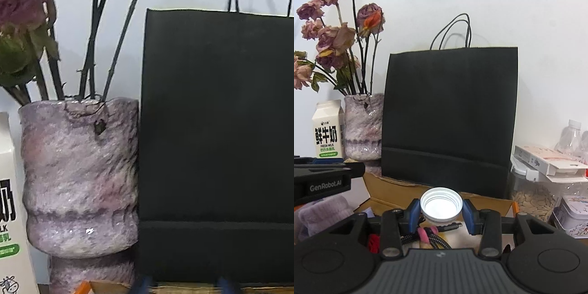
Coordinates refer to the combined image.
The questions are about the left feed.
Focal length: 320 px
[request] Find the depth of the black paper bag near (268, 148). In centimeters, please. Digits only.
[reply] 26.8
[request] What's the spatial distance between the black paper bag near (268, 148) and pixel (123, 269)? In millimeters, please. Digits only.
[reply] 182
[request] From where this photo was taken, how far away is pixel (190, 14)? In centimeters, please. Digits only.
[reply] 27.5
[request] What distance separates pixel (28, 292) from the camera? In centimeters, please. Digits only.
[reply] 27.9
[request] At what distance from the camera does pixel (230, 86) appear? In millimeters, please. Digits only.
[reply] 271
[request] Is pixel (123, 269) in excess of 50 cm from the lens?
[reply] Nope
